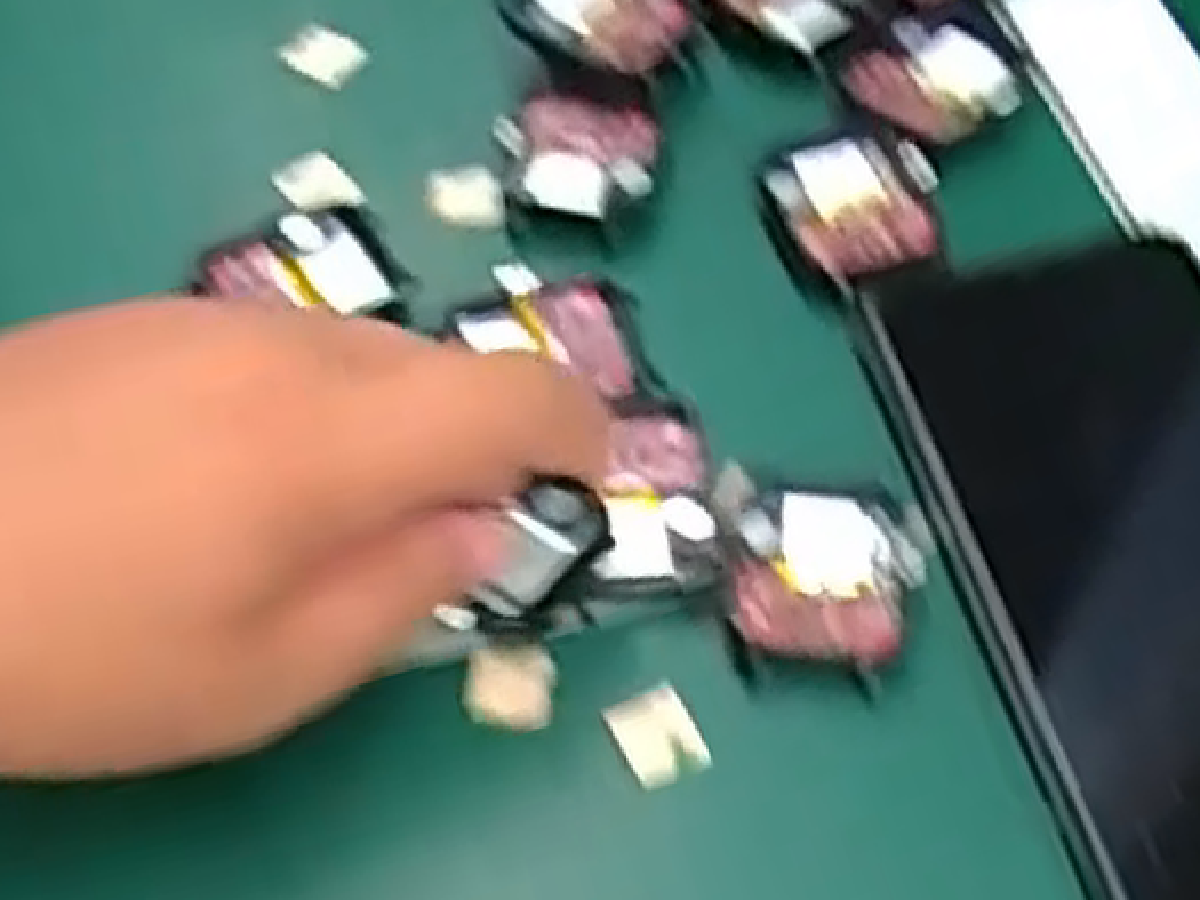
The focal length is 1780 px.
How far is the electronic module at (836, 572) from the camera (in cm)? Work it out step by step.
Edge pixels: (724, 583), (921, 583)
Actual size ~ 4.0 cm
Size in the image = 921 - 724 = 197 px
Distance = focal length * actual size / size in the image = 1780 * 4.0 / 197 = 36.1 cm
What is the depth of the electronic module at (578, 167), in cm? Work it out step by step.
Edge pixels: (500, 158), (663, 158)
Actual size ~ 3.9 cm
Size in the image = 663 - 500 = 163 px
Distance = focal length * actual size / size in the image = 1780 * 3.9 / 163 = 42.6 cm
